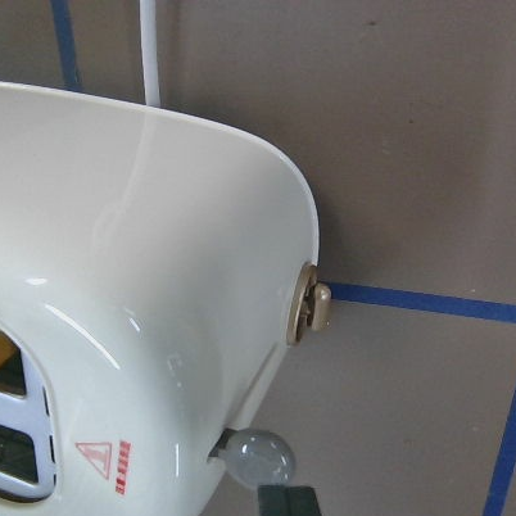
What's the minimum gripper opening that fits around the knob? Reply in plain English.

Around 26 mm, I'd say.

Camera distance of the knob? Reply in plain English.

Somewhere near 192 mm.

